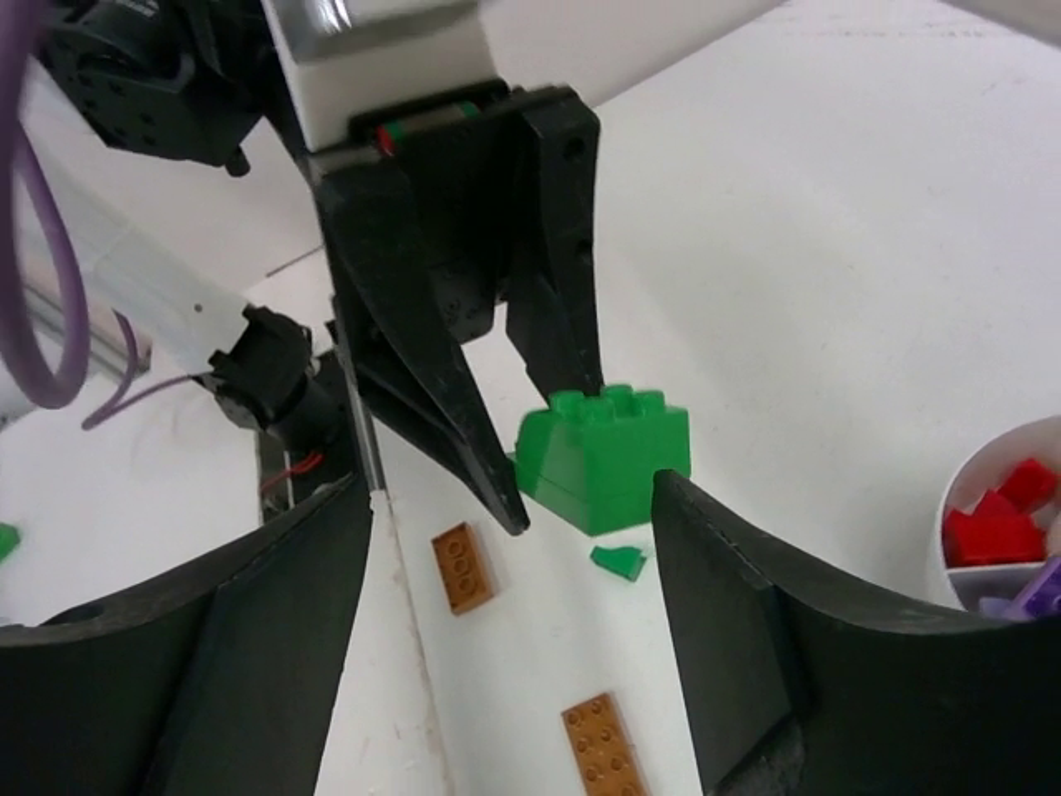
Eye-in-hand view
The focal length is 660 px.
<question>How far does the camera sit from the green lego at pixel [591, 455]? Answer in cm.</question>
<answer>Close to 16.8 centimetres.</answer>
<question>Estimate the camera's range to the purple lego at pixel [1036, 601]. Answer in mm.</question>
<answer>Somewhere near 252 millimetres.</answer>
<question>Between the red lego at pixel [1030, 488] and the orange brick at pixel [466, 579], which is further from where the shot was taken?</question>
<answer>The orange brick is further.</answer>
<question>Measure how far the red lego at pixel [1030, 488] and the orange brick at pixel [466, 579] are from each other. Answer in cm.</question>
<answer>34.8 centimetres or so.</answer>
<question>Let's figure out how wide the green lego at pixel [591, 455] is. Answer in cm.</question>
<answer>Probably around 3.5 centimetres.</answer>
